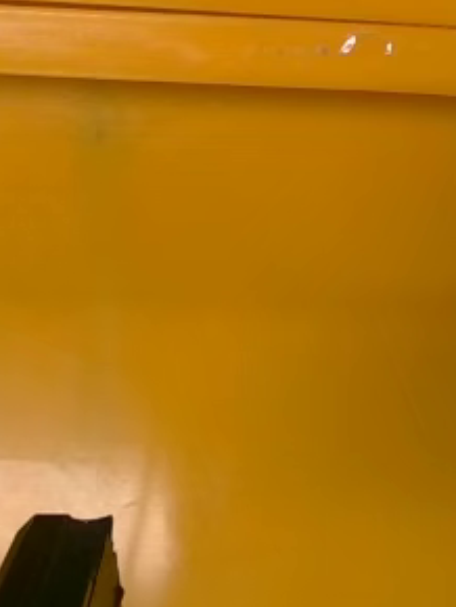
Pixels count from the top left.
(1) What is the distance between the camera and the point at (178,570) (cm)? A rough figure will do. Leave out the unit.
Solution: 31
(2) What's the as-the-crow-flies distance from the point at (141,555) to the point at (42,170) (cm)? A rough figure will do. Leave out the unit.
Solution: 14
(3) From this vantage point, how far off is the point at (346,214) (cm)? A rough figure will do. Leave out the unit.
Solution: 25
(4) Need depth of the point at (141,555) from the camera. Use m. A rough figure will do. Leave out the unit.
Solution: 0.31
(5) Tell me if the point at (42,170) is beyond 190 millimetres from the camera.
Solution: yep
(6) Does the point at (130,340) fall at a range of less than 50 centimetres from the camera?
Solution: yep
